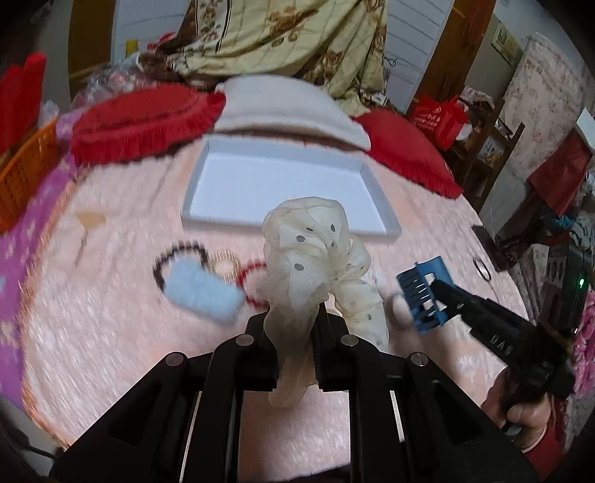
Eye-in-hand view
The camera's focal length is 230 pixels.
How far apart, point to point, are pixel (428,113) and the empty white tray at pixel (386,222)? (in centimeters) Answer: 118.8
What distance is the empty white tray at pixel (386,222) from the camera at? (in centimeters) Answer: 39.2
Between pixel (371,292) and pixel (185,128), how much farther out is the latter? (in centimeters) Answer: 23.4
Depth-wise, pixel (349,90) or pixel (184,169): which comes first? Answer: pixel (184,169)
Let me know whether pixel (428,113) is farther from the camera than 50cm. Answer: Yes.
